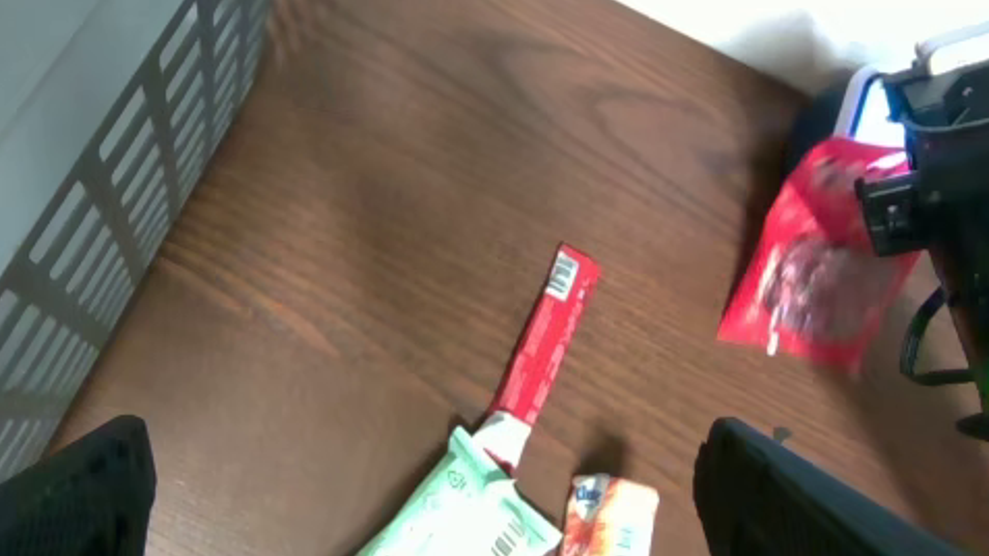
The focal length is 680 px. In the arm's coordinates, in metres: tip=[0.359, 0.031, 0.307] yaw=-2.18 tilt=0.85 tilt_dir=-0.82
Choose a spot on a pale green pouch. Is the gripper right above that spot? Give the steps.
Pale green pouch: pixel (467, 536)
Going straight down, the gripper lands at: (288, 469)
Offset right in the image ≈ 0.098 m
Offset up in the image ≈ -0.033 m
Image right, in the arm's axes = (cos(yaw), sin(yaw)) = (cos(-2.18), sin(-2.18)) = (-0.572, -0.820)
Image up, in the arm's axes = (-sin(yaw), cos(yaw)) = (0.820, -0.572)
Move = offset right × image right + offset up × image up = 0.098 × (-0.572, -0.820) + (-0.033) × (0.820, -0.572) = (-0.083, -0.061) m
Target = tip + move = (0.359, 0.031) + (-0.083, -0.061) = (0.276, -0.030) m
Distance to move = √((-0.083)² + (-0.061)²) = 0.103 m
Lined up (within 0.02 m)? 0.103 ≥ 0.02, so no
